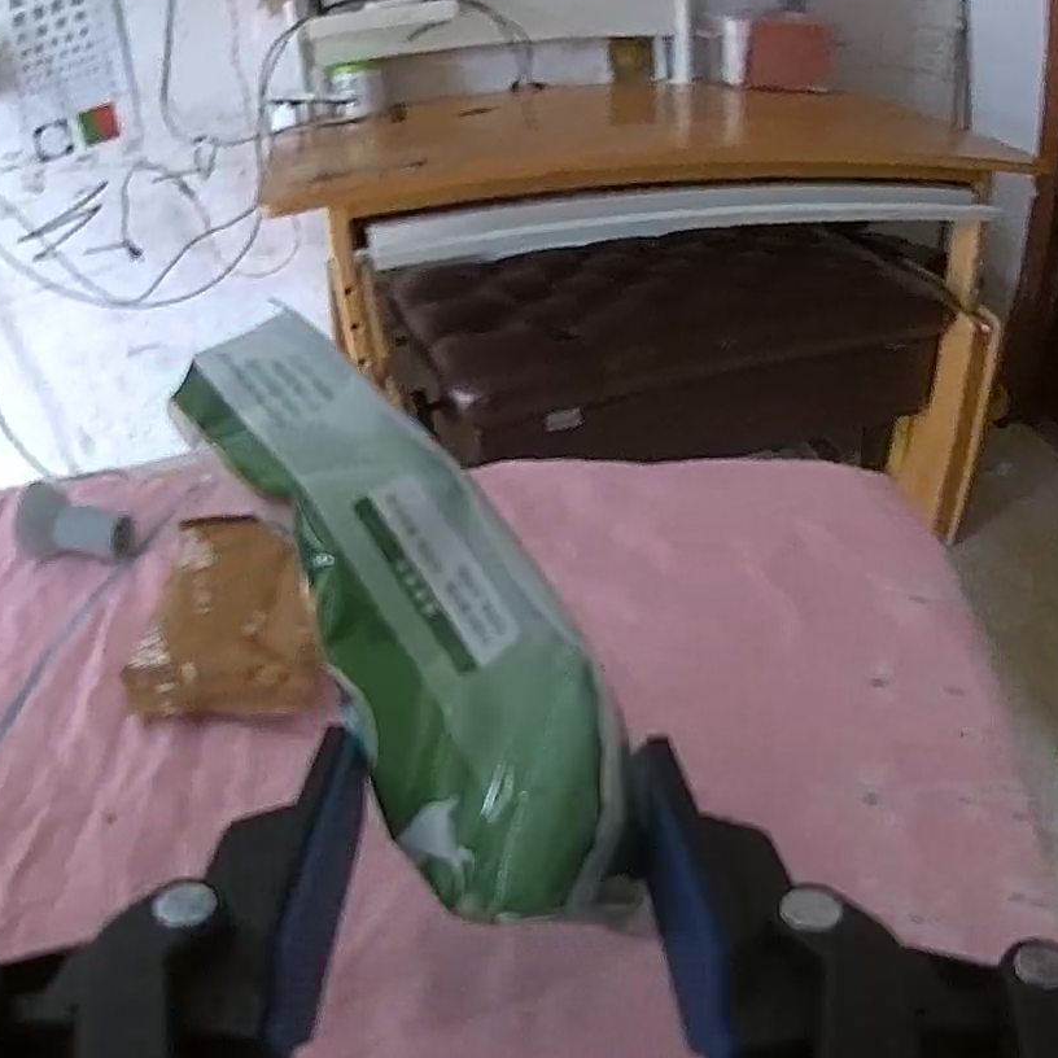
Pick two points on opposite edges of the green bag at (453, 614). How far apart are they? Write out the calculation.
Physical size ≈ 3.4 cm
Edge pixels: (336, 674), (539, 571)
Size in the image = √((539 − 336)² + (674 − 571)²) = 228 px
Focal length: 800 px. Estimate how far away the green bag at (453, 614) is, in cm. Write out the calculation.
Distance = focal length × physical size ÷ size in the image = 800 × 3.4 ÷ 228 = 11.9 cm
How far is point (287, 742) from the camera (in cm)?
21.7
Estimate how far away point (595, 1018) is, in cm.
15.0
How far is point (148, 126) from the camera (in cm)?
120.6
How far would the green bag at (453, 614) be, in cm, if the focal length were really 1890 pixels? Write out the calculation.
Distance = focal length × physical size ÷ size in the image = 1890 × 3.4 ÷ 228 = 28.2 cm
